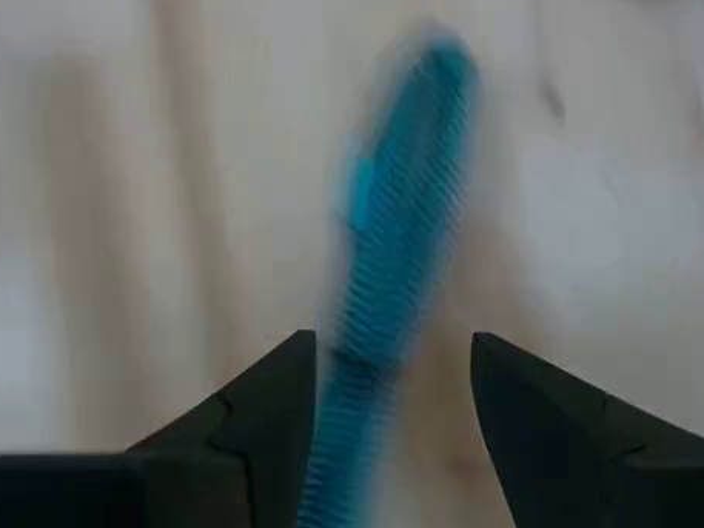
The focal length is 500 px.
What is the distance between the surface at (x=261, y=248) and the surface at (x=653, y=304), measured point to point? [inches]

3.9

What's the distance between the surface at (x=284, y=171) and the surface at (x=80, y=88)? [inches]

2.7

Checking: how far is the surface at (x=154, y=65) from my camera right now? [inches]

5.7

